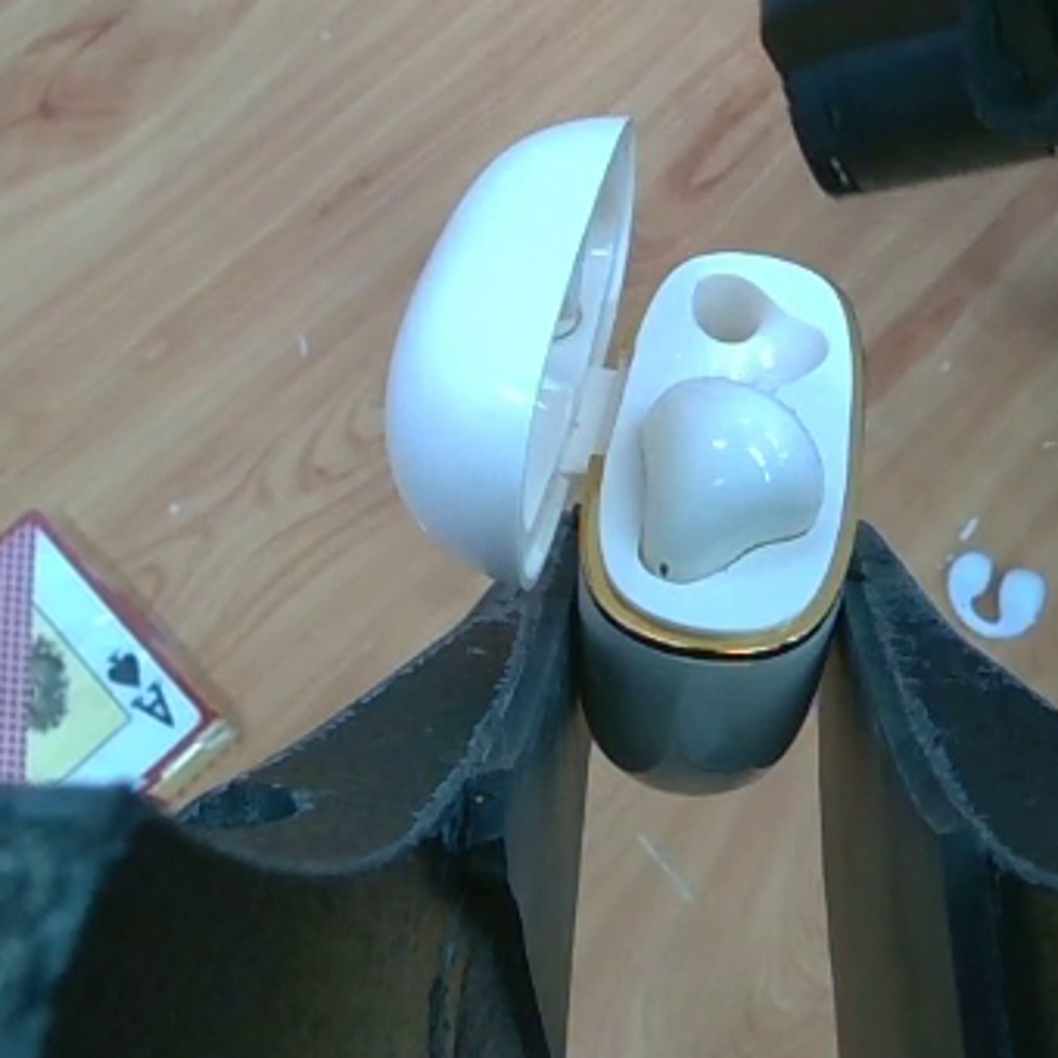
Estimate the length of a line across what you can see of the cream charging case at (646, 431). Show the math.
Actual span ≈ 4.7 cm
Edges: (460, 203), (823, 646)
Span in the image = √((823 - 460)² + (646 - 203)²) = 573 px
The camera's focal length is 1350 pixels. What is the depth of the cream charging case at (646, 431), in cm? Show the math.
Distance from the camera = focal length × actual span / span in the image = 1350 × 4.7 / 573 = 11.1 cm
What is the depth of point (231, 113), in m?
0.476
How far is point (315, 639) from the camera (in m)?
0.396
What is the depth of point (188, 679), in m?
0.392
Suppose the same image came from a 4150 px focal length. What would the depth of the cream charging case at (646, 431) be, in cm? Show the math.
Distance from the camera = focal length × actual span / span in the image = 4150 × 4.7 / 573 = 34.0 cm
